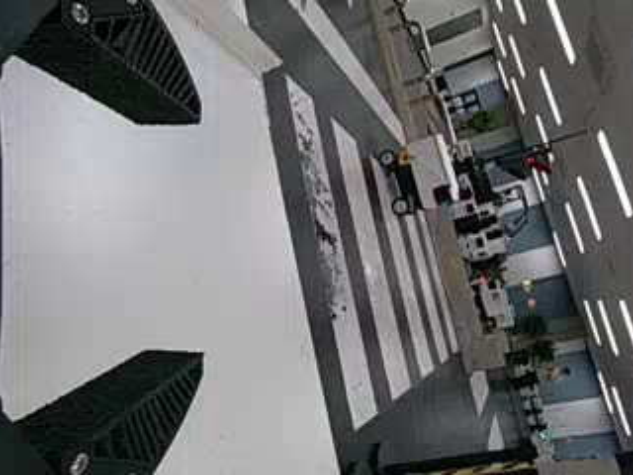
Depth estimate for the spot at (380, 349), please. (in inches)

122.0 in

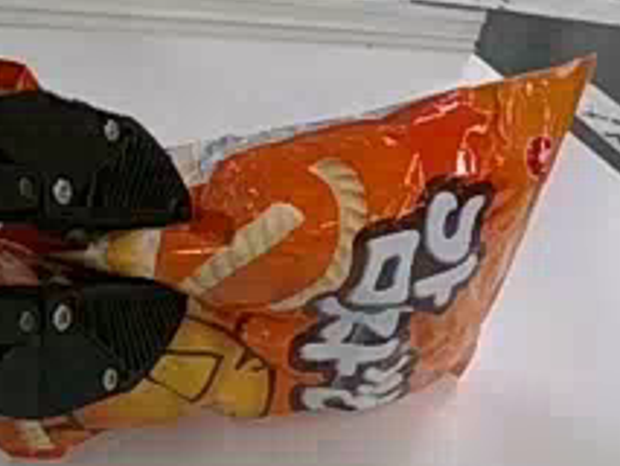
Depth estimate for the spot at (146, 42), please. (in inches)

21.1 in

